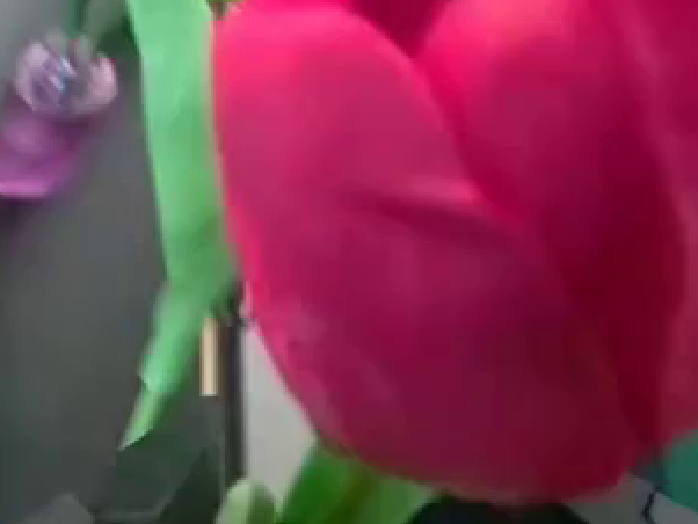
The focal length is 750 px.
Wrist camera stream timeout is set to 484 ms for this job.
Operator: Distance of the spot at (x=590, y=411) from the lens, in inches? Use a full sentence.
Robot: Measured from the camera, the spot at (x=590, y=411) is 2.6in away.
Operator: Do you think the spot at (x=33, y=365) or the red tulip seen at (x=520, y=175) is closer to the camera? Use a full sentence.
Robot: Between the spot at (x=33, y=365) and the red tulip seen at (x=520, y=175), the one that comes first in depth is the red tulip seen at (x=520, y=175).
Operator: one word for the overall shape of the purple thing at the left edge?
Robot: unclear
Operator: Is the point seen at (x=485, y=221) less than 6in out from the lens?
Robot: yes
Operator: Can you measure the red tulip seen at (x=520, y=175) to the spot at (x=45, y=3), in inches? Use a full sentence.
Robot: The real-world distance between the red tulip seen at (x=520, y=175) and the spot at (x=45, y=3) is approximately 20.9in.
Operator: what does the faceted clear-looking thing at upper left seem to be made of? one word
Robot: glass
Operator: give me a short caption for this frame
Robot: Close-up of a pink tulip
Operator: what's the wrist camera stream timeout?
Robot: 484 ms
